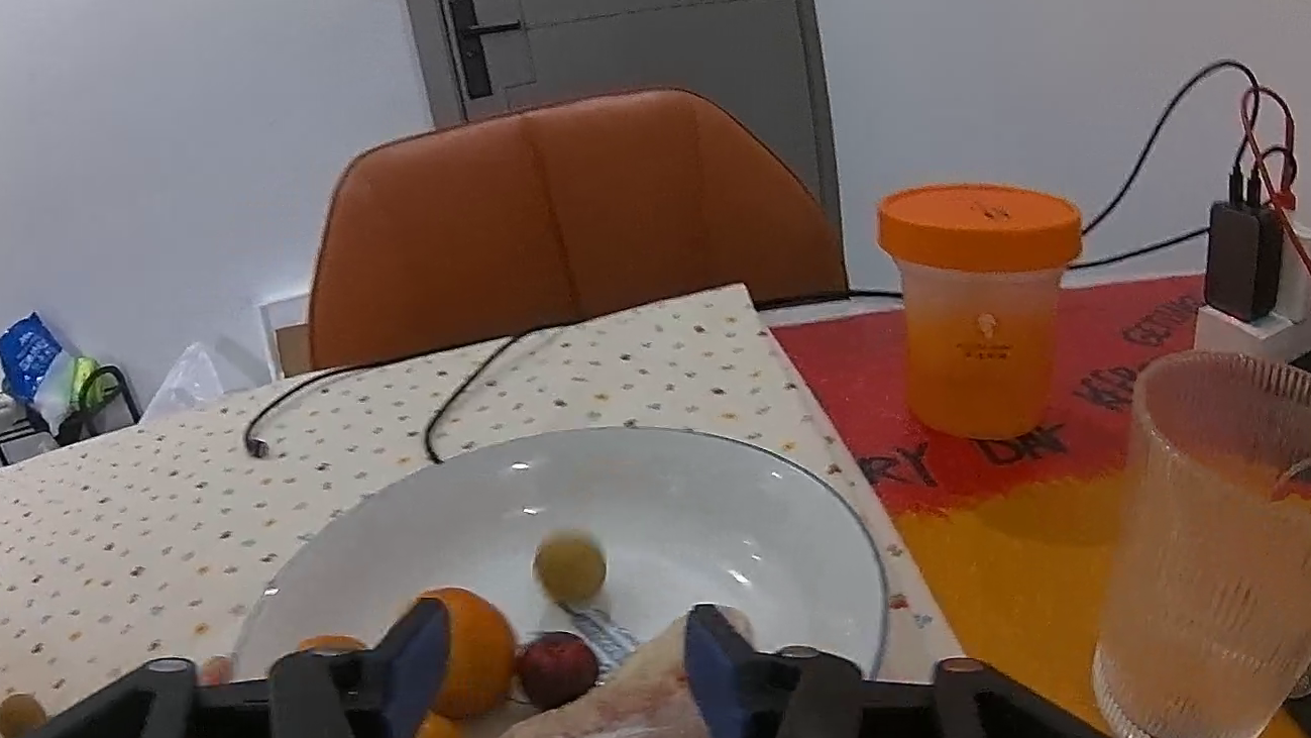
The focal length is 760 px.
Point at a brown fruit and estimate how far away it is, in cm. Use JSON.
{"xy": [555, 669], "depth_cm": 21.3}
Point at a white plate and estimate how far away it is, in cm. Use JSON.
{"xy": [695, 519], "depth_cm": 27.2}
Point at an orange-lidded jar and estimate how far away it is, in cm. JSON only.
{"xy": [982, 254], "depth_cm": 26.7}
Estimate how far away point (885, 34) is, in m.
1.121
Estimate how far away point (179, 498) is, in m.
0.412
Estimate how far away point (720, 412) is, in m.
0.379
